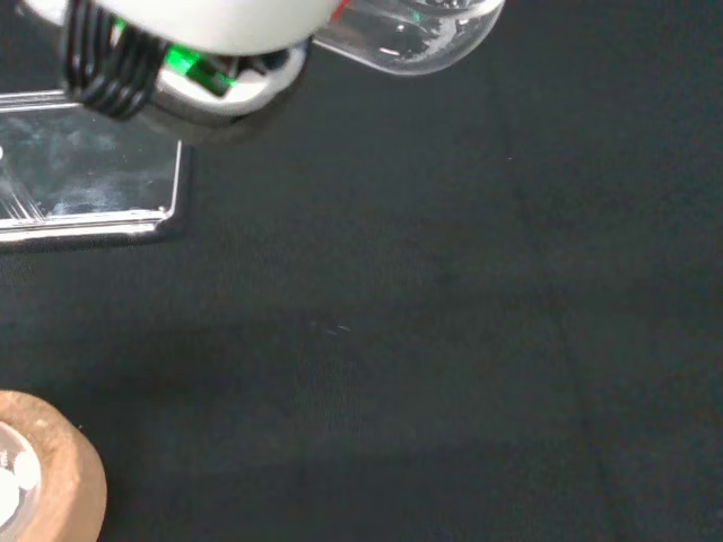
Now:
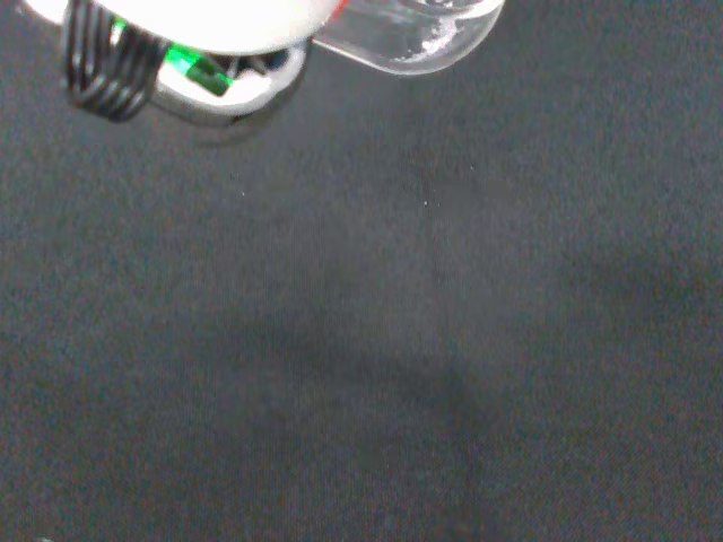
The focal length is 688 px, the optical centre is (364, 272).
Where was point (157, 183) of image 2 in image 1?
[360, 162]
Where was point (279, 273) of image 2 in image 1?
[434, 201]
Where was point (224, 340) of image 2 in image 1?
[410, 235]
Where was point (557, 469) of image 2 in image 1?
[601, 285]
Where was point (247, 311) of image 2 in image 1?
[420, 221]
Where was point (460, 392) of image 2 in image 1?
[543, 251]
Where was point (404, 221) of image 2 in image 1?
[502, 168]
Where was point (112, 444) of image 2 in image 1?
[363, 285]
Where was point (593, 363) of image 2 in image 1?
[620, 232]
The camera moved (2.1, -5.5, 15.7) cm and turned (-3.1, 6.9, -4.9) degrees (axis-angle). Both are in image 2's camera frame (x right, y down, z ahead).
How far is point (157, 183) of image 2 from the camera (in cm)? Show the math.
Match in image 1: (360, 162)
Lens distortion: small
Without the rotation = (360, 162) rotated by (3.1, -6.9, 4.9) degrees = (288, 119)
Disparity in x = 288 - 157 = 131 px
Pixels from centre = 288 - 364 = -76 px
Depth = (focal length × move right - pixels from centre × move ahead) / disparity = (688 × 2.1 - (-76) × 15.7) / 131 = (1444.8 - (-1193.2)) / 131 = 2638 / 131 = 20.1 cm
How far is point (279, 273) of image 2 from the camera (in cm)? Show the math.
Match in image 1: (434, 201)
Lens distortion: small
Without the rotation = (434, 201) rotated by (3.1, -6.9, 4.9) degrees = (359, 166)
Disparity in y = 166 - 273 = -107 px
Pixels from centre = 166 - 272 = -106 px
Depth = (focal length × move down - pixels from centre × move ahead) / disparity = (688 × (-5.5) - (-106) × 15.7) / (-107) = (-3784 - (-1664.2)) / (-107) = -2119.8 / (-107) = 19.8 cm
